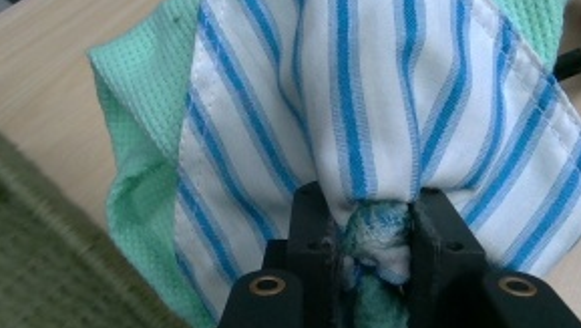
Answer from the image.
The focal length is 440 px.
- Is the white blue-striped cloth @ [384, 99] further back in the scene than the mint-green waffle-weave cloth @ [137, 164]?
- no
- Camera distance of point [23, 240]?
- about 30.4 centimetres
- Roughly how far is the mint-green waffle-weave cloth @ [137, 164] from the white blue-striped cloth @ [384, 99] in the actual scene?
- about 8.5 centimetres
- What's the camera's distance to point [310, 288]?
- about 7.7 centimetres
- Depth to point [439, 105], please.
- about 9.5 centimetres
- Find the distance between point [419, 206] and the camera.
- about 9.0 centimetres
